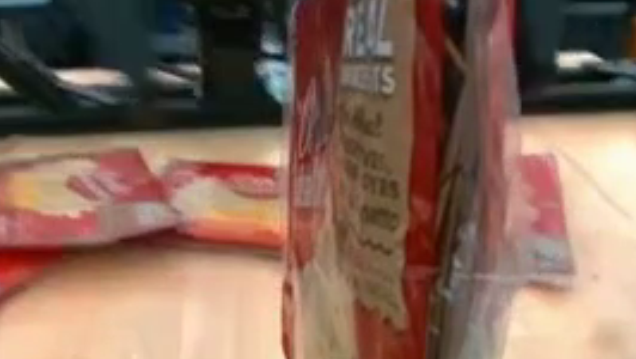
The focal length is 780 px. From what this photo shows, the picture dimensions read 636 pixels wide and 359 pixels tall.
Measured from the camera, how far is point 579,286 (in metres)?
0.411

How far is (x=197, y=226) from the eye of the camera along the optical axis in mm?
448

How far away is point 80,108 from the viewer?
609 mm

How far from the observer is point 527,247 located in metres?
0.427

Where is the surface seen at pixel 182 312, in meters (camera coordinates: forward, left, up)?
(0.388, 0.069, -0.068)

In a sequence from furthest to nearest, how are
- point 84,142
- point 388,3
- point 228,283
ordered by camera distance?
point 84,142 > point 228,283 > point 388,3

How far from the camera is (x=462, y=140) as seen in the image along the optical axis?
0.074m

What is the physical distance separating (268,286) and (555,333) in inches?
5.79

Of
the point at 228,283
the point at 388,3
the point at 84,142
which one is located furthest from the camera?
the point at 84,142

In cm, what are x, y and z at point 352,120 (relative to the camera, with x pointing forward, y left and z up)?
(9.8, -0.4, 0.7)

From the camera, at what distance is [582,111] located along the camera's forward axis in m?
0.656

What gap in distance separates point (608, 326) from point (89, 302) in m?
0.262

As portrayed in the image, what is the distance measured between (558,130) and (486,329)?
0.572 meters

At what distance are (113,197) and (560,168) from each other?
30.7cm

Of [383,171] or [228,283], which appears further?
[228,283]

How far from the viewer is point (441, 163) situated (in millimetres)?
75

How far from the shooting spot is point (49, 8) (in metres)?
2.465

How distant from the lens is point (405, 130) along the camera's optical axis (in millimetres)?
80

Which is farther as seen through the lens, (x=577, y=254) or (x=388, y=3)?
(x=577, y=254)

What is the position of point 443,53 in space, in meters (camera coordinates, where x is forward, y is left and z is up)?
(0.075, -0.012, 0.012)

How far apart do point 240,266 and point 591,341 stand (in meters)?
0.186

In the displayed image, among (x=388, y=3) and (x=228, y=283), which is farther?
(x=228, y=283)
